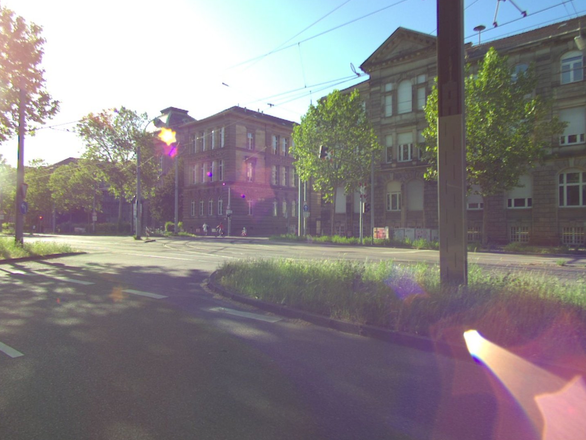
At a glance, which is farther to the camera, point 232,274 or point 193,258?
point 193,258

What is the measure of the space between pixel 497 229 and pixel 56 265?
31853 millimetres

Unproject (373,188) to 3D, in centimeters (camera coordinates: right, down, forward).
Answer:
(656, -253, 3388)

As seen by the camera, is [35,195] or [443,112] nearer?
[443,112]

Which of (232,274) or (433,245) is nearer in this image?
(232,274)

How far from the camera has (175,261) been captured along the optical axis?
15.4 meters

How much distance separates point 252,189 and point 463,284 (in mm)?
53271

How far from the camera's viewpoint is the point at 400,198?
128ft

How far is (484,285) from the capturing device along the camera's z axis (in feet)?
20.0

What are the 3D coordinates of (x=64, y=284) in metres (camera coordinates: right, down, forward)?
(-5.56, 1.53, 9.77)

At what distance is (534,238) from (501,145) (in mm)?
11924

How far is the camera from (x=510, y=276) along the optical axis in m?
6.75

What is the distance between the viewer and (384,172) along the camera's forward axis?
3956 cm

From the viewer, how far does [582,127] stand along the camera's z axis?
30.8 meters

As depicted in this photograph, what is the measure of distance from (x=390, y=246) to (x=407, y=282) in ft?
73.4

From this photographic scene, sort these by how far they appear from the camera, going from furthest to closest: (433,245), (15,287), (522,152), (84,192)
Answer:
(84,192) > (433,245) > (522,152) > (15,287)

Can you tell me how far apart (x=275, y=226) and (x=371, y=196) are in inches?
957

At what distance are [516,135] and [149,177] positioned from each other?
42.1 meters

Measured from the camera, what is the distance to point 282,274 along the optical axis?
8.48 meters

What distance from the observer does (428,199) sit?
121 ft

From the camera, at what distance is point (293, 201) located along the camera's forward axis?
65843mm

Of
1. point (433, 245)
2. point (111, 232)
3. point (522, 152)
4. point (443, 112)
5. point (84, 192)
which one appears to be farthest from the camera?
point (84, 192)

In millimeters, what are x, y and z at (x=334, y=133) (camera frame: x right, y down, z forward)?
(3360, -6961, 33940)
